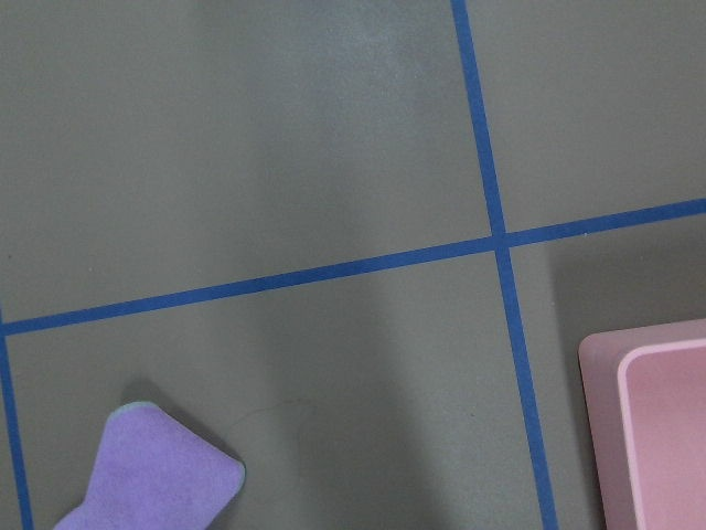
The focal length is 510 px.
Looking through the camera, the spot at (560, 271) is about 35.5 cm away.
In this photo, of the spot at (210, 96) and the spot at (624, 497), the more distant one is the spot at (210, 96).
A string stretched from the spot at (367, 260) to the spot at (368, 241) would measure 1.4 cm.
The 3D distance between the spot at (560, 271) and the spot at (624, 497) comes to 14.5 cm.
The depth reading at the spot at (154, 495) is 35.2 cm.
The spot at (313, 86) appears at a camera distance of 37.8 cm.
